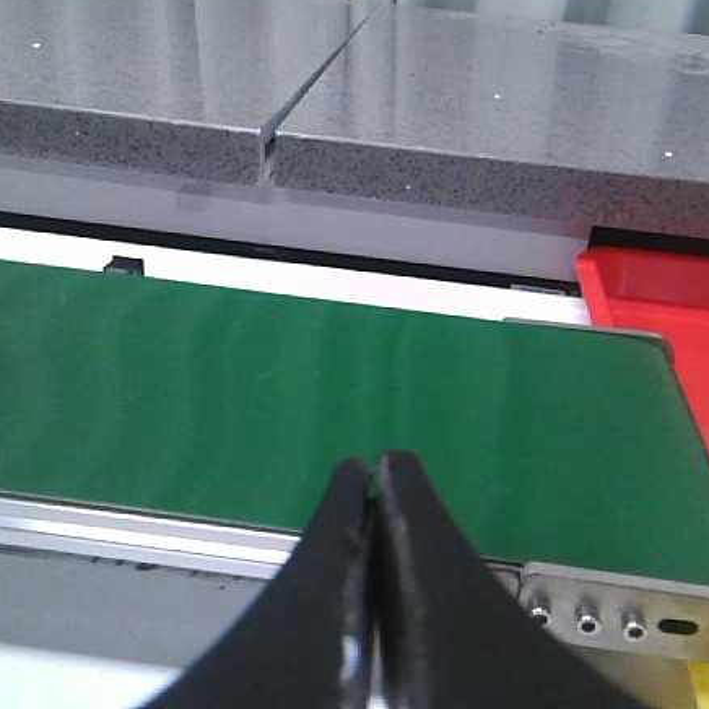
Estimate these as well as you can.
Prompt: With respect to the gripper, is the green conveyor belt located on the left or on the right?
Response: Going by the photo, left.

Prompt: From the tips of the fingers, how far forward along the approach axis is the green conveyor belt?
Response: About 18.4 cm, forward only.

